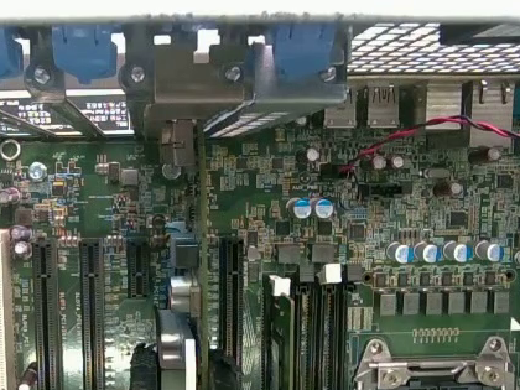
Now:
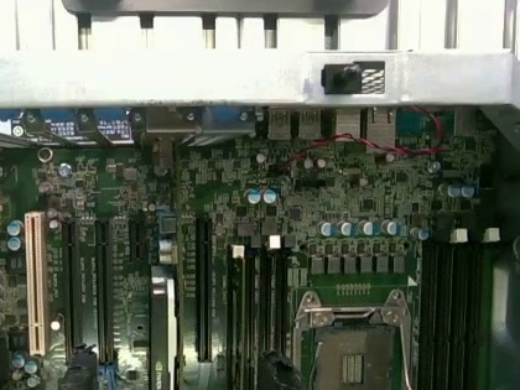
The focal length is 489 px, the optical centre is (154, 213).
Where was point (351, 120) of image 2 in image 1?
[447, 100]
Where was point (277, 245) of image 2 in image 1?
[337, 278]
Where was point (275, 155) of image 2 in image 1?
[330, 151]
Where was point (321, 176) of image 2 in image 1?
[393, 180]
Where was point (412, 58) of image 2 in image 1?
out of view
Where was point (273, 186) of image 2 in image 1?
[326, 193]
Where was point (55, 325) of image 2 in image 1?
[23, 386]
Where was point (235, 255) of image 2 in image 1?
[278, 292]
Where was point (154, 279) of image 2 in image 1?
[163, 339]
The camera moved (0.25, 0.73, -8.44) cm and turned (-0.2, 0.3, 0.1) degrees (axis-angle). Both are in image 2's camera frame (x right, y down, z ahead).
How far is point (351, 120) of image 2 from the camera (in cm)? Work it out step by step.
Same point in image 1: (447, 100)
Lens distortion: small
With the camera's turn undone = (447, 100) rotated by (0.2, -0.3, -0.1) degrees = (444, 98)
Disparity in x = 444 - 351 = 93 px
Pixels from centre = 444 - 154 = 290 px
Depth = (focal length × move right - pixels from centre × move ahead) / disparity = (489 × 0.25 - 290 × (-8.44)) / 93 = (122.25 - (-2447.6)) / 93 = 2569.85 / 93 = 27.6 cm
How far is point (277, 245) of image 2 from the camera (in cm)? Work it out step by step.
Same point in image 1: (337, 278)
Lens distortion: small
With the camera's turn undone = (337, 278) rotated by (0.2, -0.3, -0.1) degrees = (334, 276)
Disparity in x = 334 - 277 = 57 px
Pixels from centre = 334 - 154 = 180 px
Depth = (focal length × move right - pixels from centre × move ahead) / disparity = (489 × 0.25 - 180 × (-8.44)) / 57 = (122.25 - (-1519.2)) / 57 = 1641.45 / 57 = 28.8 cm
